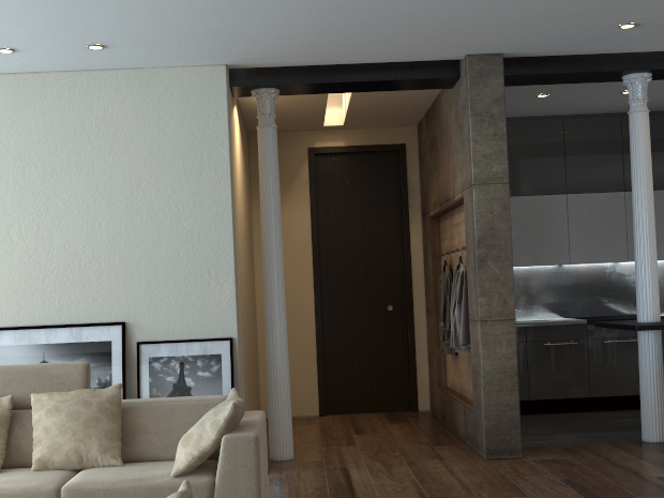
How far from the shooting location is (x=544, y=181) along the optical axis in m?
9.79

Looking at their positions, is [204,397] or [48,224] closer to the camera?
[204,397]

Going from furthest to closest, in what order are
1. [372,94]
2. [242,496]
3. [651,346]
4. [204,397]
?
[372,94] > [651,346] > [204,397] > [242,496]

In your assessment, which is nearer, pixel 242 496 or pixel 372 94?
pixel 242 496

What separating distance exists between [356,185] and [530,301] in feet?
7.29

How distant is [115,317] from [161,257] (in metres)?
0.55

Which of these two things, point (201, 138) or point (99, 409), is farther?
point (201, 138)

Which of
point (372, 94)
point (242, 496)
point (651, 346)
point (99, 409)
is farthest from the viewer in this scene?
point (372, 94)

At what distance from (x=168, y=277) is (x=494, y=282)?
240 cm

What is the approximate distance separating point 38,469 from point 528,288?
6308 mm

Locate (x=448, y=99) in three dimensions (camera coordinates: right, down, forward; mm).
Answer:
(969, -1248, 7993)

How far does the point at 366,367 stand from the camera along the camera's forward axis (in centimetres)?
996

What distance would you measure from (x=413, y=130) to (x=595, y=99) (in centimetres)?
190

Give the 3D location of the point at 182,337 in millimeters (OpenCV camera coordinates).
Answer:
(-1095, 652, 6927)

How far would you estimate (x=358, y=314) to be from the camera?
999 cm

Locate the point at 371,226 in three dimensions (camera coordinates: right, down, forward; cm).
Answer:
(41, -23, 1004)

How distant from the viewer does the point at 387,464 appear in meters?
6.95

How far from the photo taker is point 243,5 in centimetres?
566

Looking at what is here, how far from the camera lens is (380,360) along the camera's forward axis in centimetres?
997

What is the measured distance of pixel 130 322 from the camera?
22.7 feet

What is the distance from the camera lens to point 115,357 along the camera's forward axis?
684cm

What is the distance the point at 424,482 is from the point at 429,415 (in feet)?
11.1

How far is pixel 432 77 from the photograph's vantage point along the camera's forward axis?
7375 mm
